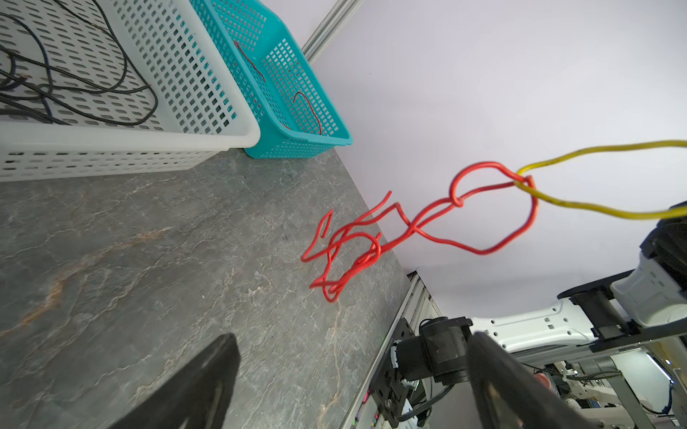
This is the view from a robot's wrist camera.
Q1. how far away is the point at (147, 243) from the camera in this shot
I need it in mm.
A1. Approximately 246 mm

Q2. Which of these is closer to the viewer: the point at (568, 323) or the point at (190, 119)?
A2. The point at (190, 119)

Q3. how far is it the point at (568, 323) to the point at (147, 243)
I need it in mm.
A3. Approximately 594 mm

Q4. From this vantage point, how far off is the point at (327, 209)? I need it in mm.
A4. Approximately 534 mm

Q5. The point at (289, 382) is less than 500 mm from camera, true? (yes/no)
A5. Yes

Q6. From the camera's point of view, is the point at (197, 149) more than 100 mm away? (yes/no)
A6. Yes

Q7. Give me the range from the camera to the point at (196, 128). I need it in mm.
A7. Approximately 317 mm

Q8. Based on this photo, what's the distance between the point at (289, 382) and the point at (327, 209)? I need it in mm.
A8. Approximately 314 mm

